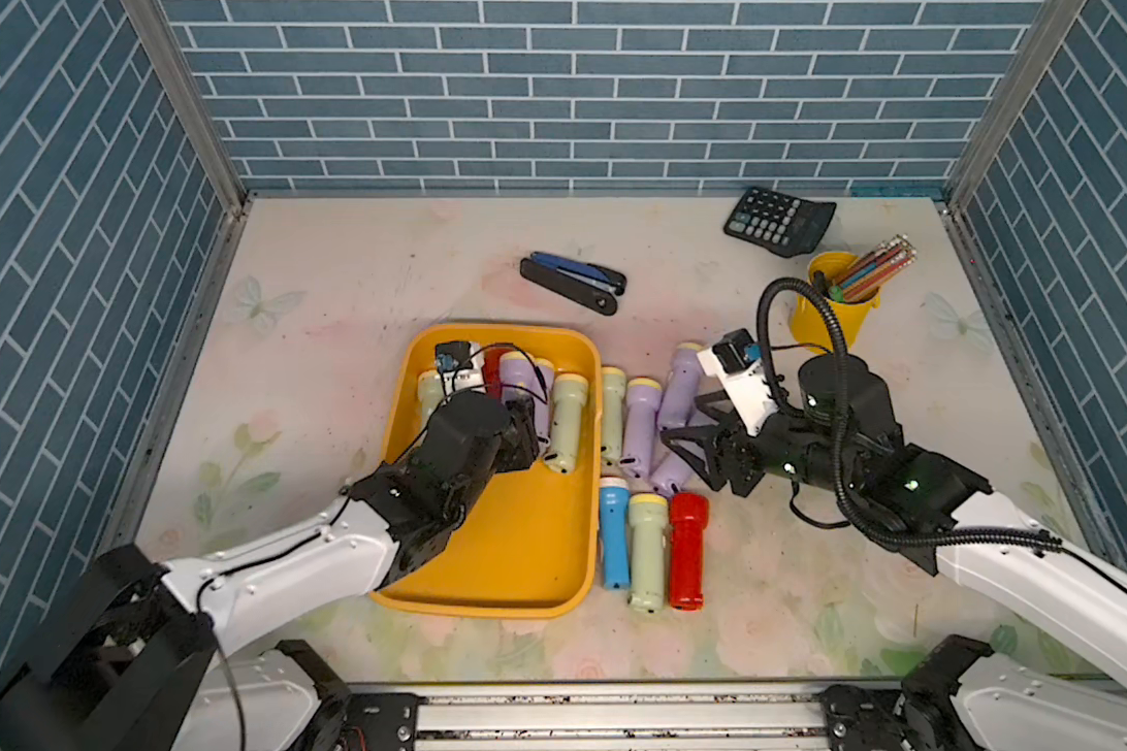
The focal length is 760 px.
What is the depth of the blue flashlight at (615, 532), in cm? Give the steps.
Real size ≈ 12.5 cm
Endpoints: (615, 475), (615, 590)
Size in pixels = 590 − 475 = 115 px
Depth = focal length × real size / size in pixels = 760 × 12.5 / 115 = 82.6 cm
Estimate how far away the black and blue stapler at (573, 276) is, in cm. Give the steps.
Real size ≈ 14.9 cm
Endpoints: (528, 256), (618, 296)
Size in pixels = √((618 − 528)² + (296 − 256)²) = 98 px
Depth = focal length × real size / size in pixels = 760 × 14.9 / 98 = 115.6 cm
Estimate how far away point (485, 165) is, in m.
1.25
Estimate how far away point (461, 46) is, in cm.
107.5
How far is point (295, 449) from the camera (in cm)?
96.0
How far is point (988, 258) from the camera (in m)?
1.22
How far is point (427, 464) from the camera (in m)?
0.66
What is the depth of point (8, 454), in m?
0.77
